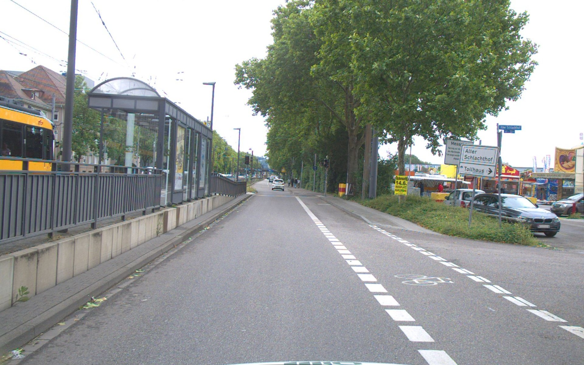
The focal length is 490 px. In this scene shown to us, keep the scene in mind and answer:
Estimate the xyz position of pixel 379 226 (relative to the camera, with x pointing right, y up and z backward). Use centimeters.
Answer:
(280, -153, -1666)

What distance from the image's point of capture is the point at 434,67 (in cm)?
2035

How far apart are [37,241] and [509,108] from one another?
21330 mm

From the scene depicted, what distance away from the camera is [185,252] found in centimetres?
998

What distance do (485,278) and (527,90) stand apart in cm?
1869

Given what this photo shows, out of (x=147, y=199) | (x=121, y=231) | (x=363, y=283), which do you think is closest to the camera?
(x=363, y=283)

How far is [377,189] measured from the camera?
33.7 metres

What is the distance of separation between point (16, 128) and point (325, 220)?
48.2 ft

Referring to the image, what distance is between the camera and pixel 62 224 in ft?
20.9

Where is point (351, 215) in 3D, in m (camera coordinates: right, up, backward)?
(2.39, -1.51, -21.51)

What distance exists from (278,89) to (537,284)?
30626mm

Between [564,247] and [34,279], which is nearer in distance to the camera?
[34,279]

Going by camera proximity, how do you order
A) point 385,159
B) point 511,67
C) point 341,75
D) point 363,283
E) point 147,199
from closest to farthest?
point 363,283, point 147,199, point 511,67, point 341,75, point 385,159

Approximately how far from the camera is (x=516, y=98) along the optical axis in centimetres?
2386

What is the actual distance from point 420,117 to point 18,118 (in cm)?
1664

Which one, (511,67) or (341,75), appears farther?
(341,75)

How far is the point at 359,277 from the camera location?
25.0ft

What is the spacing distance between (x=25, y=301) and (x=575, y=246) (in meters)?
15.4

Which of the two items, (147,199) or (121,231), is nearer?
(121,231)

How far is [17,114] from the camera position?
65.1ft

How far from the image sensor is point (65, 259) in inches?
245

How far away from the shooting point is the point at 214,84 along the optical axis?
20838 mm

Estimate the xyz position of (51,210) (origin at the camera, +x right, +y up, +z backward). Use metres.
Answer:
(-3.01, -0.36, -6.03)
